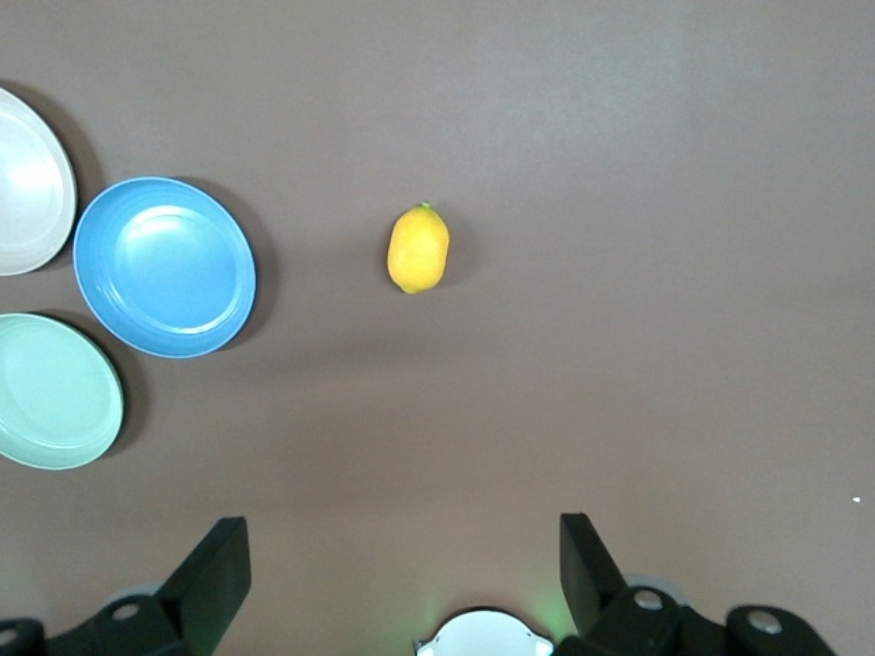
Prompt: Tell me whether the jaws would still fall short of the lemon once pushed 16 cm along their axis.
Response: Yes

Prompt: Please report the up or down distance, in the wrist camera image, between the gripper's pointing line and the lemon. In cm, please.
Response: up 9.7

